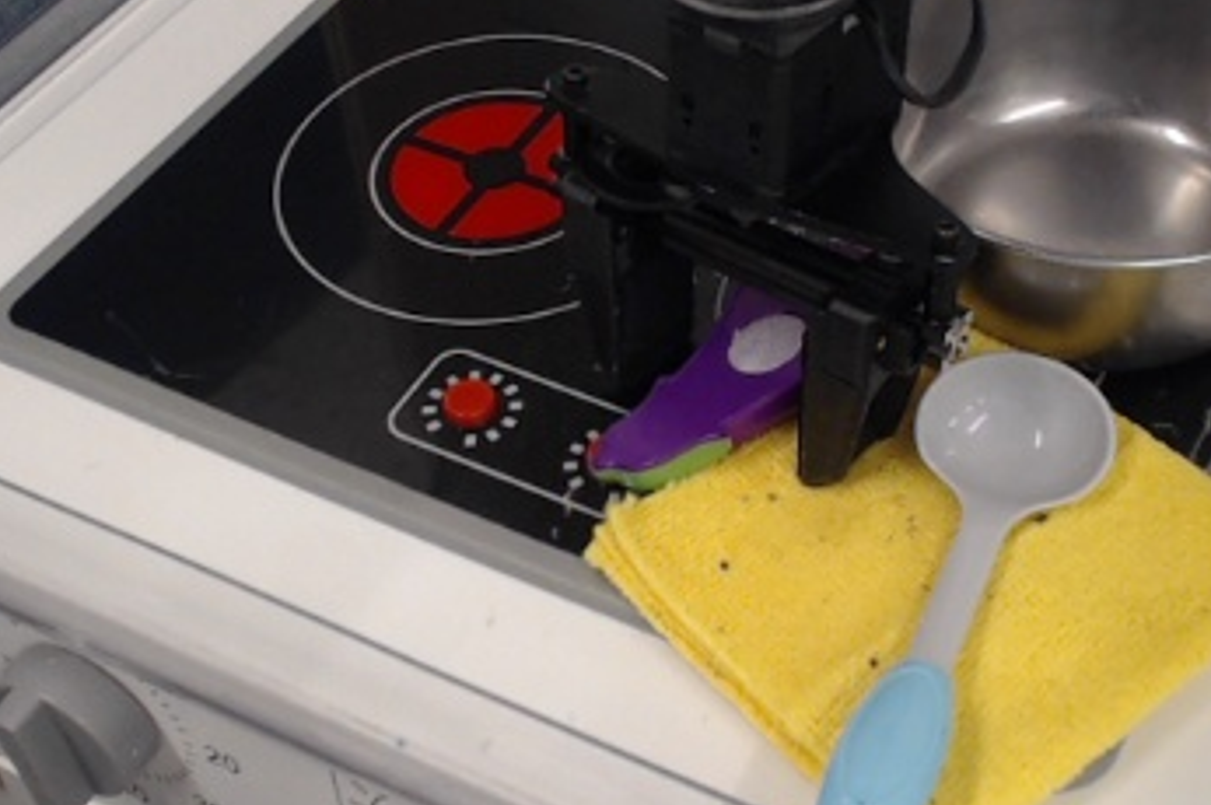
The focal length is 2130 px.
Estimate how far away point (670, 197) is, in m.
0.45
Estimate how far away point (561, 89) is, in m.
0.44
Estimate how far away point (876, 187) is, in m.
0.42
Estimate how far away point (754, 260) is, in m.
0.43
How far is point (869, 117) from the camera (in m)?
0.43
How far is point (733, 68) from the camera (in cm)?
40.1
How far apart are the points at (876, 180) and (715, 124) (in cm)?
3.5
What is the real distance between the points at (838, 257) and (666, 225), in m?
0.04
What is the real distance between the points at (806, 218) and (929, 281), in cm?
2.7
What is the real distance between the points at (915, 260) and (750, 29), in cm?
5.6
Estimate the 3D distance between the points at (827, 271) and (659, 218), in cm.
4.1
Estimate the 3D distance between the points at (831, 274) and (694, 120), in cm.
4.2
